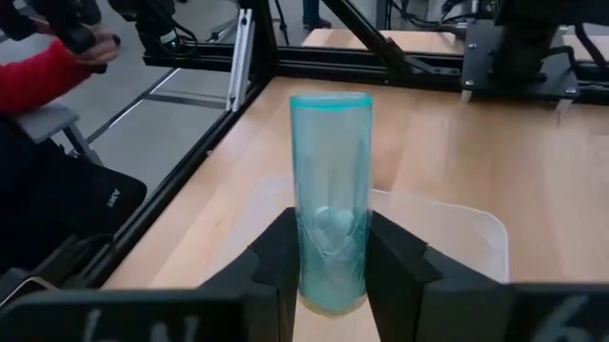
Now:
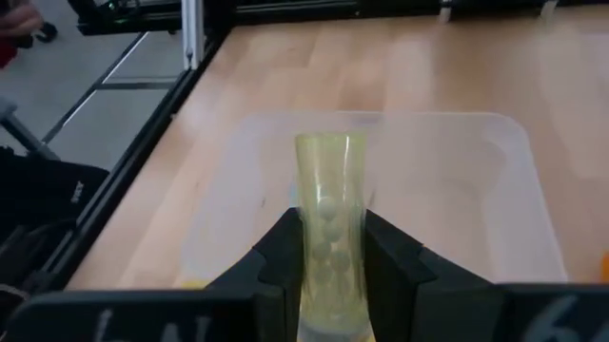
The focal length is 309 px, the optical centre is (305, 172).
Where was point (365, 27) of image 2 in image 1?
[393, 95]
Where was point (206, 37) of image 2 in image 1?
[249, 82]
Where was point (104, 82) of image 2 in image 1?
[151, 92]
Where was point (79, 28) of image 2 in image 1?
[144, 58]
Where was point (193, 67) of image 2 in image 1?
[234, 110]
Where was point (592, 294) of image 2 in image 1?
on the gripper
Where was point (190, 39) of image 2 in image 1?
[235, 84]
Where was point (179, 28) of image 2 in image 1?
[228, 71]
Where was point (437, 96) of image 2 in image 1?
[446, 173]
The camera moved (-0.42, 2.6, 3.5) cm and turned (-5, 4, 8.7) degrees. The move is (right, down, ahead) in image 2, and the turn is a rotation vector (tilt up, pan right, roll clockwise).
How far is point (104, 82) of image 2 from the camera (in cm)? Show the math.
In image 1: (151, 92)
Lens distortion: small
Without the rotation = (151, 92) rotated by (5, -4, -8.7) degrees = (106, 87)
Shift in y = 87 - 82 = 5 px, too small to triangulate
Depth by eye: about 180.4 cm
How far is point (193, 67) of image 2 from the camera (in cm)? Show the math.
In image 1: (234, 110)
Lens distortion: small
Without the rotation = (234, 110) rotated by (5, -4, -8.7) degrees = (198, 94)
Shift in y = 94 - 67 = 27 px
Pixels from centre = 94 - 172 = -78 px
Depth = (focal length * move down - pixels from centre * move ahead) / shift = (309 * 2.6 - (-78) * 3.5) / 27 = (803.4 - (-273)) / 27 = 1076.4 / 27 = 39.9 cm
